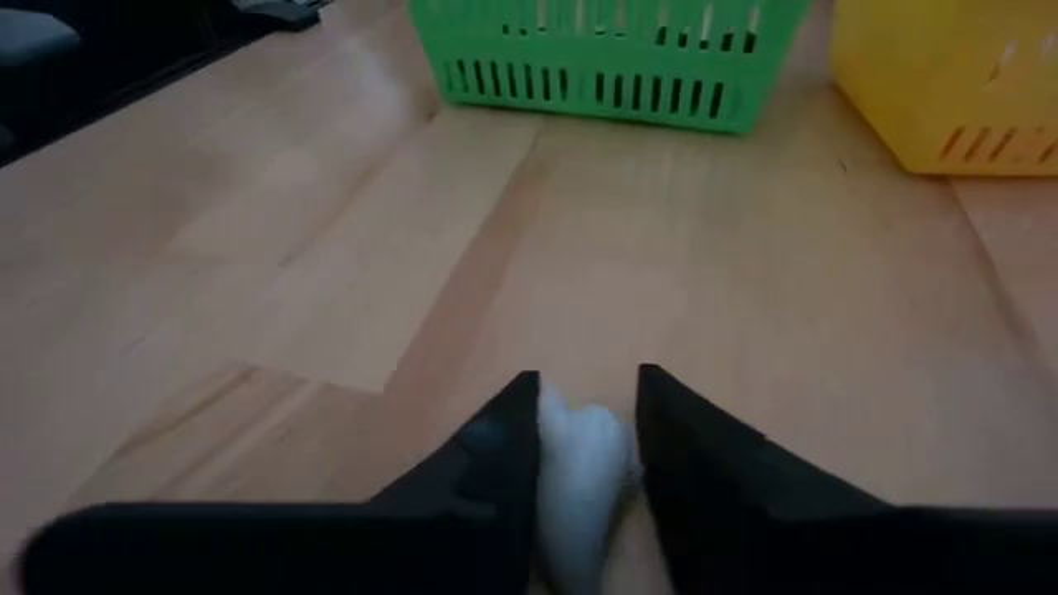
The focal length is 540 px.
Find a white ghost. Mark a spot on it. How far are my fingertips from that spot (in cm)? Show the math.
Where the fingertips would meet: pixel (584, 391), depth: about 10.9 cm
White ghost: pixel (589, 463), depth: about 8.5 cm
Ahead = object depth - fingertip depth = 8.5 - 10.9 = -2.4 cm
Right of the fingertips: about -0.1 cm
Down from the fingertips: about 0.8 cm
Straight-line distance = sqrt(ahead^2 + right^2 + down^2) = sqrt((-2.4)^2 + (-0.1)^2 + 0.8^2) = 2.5 cm
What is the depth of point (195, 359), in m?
0.122
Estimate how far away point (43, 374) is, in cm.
12.0
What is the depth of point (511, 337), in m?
0.124
